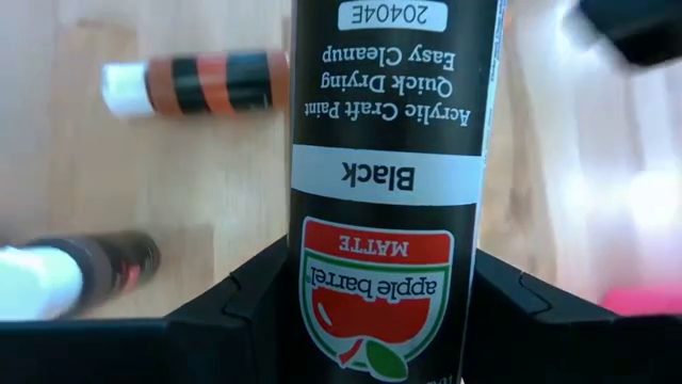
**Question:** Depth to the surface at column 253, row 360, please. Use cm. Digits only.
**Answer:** 6.1

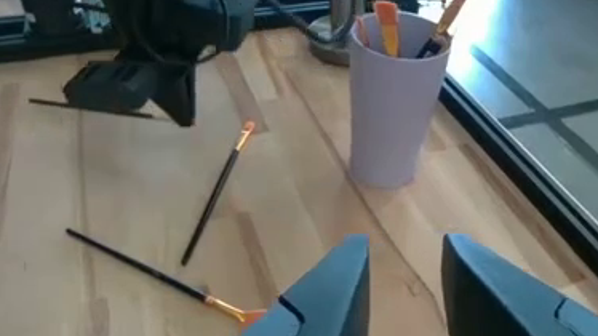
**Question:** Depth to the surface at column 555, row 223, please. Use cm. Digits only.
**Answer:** 40.1

